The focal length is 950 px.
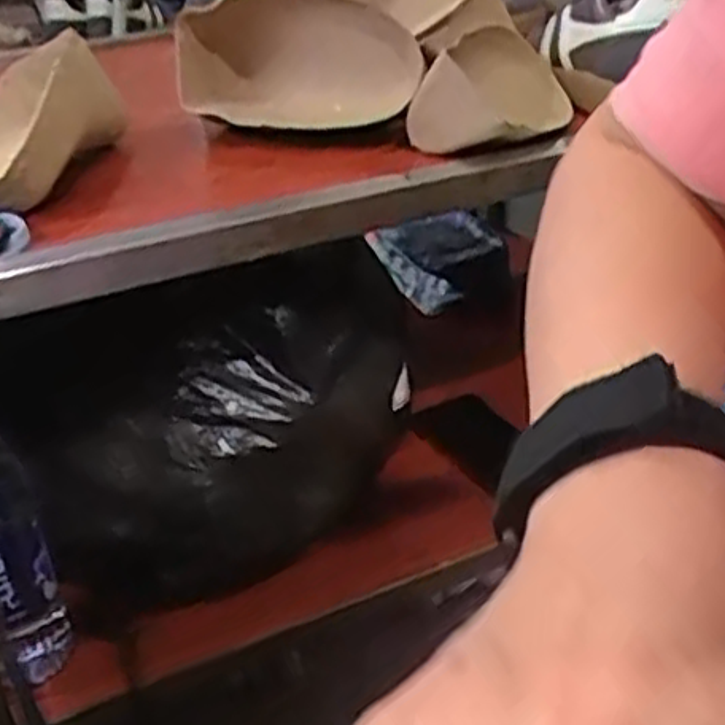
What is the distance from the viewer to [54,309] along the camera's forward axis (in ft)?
1.751

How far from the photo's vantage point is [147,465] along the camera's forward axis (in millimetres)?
734

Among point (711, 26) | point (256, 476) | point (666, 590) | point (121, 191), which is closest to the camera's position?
point (666, 590)

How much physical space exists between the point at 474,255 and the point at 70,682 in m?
0.649

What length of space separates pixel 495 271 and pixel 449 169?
493mm

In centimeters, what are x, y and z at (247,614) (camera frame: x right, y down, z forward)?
(-8.9, 19.4, 73.3)

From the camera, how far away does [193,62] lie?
2.269 ft

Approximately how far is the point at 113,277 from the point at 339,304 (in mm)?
242

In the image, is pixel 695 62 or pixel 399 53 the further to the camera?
pixel 399 53

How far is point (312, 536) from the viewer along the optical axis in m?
0.773

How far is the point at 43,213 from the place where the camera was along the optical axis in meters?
0.591

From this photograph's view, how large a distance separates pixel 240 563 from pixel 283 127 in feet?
1.085

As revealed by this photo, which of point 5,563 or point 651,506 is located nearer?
point 651,506

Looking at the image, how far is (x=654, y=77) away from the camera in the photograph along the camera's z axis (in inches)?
12.57

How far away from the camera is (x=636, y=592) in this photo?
17.5cm

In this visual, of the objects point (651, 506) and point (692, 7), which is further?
point (692, 7)

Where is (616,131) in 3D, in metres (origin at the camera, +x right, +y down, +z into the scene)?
(0.090, -0.082, 0.337)

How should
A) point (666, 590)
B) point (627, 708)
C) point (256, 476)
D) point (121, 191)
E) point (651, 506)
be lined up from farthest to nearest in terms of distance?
point (256, 476)
point (121, 191)
point (651, 506)
point (666, 590)
point (627, 708)

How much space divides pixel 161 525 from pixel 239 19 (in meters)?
0.361

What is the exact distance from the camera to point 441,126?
0.675 m

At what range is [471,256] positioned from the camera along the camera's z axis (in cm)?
111.0

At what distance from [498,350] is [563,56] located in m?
0.358

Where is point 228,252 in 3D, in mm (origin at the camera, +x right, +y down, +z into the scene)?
(-79, -65, 565)
